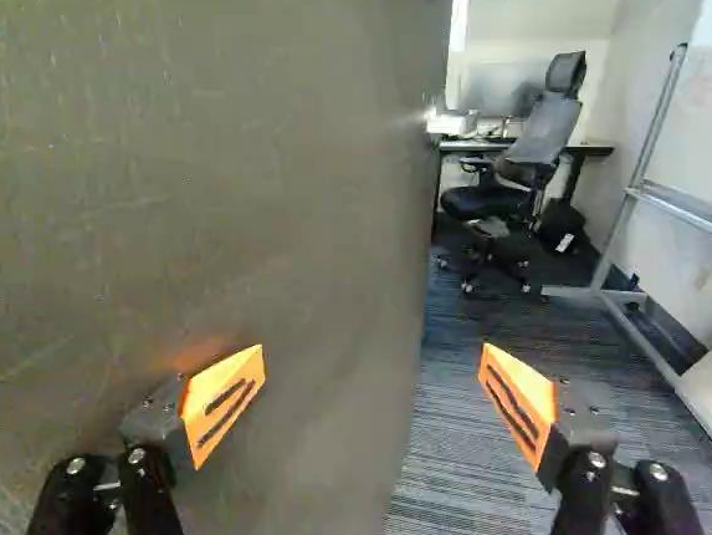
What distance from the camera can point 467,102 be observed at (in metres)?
2.457

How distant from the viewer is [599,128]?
90.59 inches

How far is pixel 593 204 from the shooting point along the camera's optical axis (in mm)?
2278

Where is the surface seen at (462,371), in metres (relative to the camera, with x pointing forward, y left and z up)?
(1.270, -0.471, -0.460)

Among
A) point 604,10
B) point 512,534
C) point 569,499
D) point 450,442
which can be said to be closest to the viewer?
point 569,499

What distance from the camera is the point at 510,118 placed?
2.504 metres

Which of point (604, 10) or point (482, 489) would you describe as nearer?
point (482, 489)

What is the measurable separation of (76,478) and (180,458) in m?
0.031

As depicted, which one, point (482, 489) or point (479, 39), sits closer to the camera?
point (482, 489)

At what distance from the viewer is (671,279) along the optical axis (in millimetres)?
1450

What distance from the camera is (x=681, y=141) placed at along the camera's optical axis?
44.69 inches

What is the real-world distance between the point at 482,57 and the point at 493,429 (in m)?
2.720

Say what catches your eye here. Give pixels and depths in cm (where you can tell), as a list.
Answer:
- chair [544,126]: 165.0 cm
- door [228,163]

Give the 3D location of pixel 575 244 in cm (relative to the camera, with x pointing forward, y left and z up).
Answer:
(231.8, -174.9, 18.1)

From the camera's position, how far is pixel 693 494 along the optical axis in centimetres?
78.2

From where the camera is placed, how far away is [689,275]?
1.345m

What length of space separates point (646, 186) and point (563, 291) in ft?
2.150

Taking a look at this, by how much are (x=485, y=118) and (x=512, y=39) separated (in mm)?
569
